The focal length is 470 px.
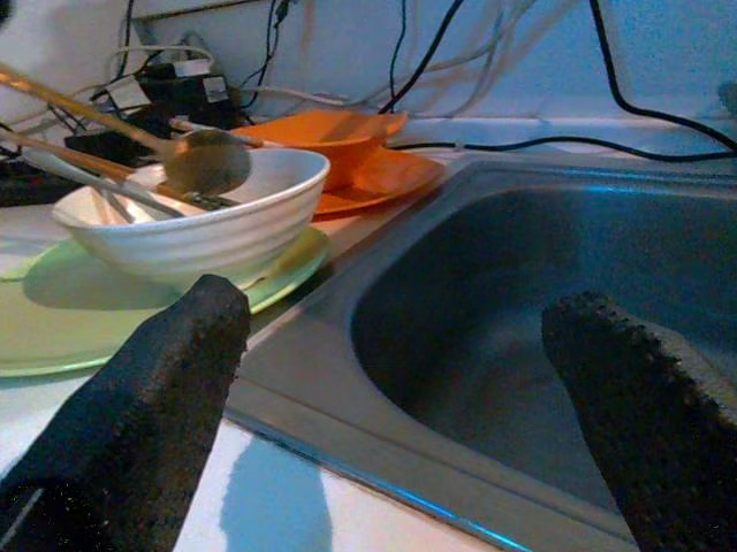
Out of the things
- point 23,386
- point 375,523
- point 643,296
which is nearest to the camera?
point 375,523

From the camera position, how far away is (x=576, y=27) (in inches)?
17.72

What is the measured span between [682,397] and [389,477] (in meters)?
0.114

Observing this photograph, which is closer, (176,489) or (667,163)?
(176,489)

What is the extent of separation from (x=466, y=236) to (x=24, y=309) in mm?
334

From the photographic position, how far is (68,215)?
25.3cm

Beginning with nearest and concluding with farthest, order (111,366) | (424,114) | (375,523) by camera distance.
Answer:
(111,366) < (375,523) < (424,114)

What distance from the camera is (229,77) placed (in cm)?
72.8

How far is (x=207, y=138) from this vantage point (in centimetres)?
29.8

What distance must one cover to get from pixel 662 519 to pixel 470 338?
1.238 feet

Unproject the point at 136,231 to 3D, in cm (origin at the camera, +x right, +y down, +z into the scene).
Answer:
(-10.8, -1.8, 21.4)

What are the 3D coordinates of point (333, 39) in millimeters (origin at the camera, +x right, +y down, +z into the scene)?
(-44, -297, 593)

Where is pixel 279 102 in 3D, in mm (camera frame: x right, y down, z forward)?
(-132, -249, 688)

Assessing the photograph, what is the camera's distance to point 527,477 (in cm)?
15.4

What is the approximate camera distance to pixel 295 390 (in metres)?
0.203

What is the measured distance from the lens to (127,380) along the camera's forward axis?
0.063 metres

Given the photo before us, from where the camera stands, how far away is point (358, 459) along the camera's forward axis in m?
0.166

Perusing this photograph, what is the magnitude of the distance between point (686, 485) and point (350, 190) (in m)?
0.405

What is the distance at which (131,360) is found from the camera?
6.7cm

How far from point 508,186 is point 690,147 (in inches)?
6.92

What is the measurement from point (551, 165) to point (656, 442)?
443 millimetres

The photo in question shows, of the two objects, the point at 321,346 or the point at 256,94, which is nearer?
the point at 321,346
